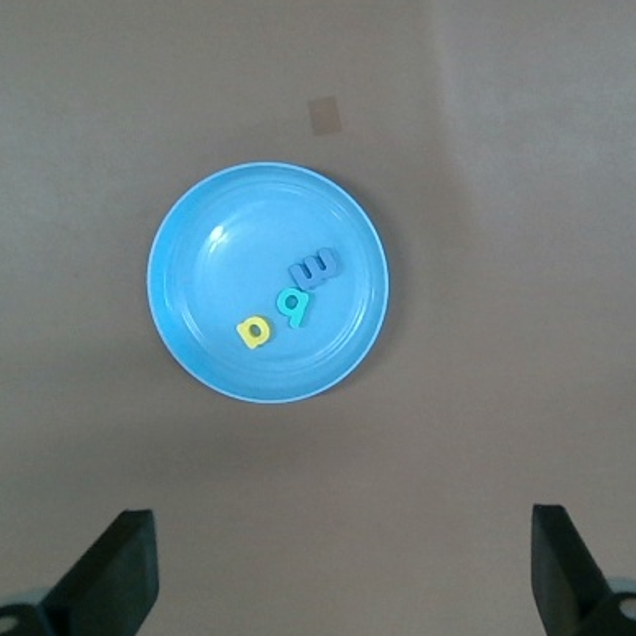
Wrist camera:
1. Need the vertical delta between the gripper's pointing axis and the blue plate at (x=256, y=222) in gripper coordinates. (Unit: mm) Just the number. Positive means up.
+77
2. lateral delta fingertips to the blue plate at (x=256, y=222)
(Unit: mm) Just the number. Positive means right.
-100
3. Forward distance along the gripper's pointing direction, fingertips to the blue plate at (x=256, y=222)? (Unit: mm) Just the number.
377
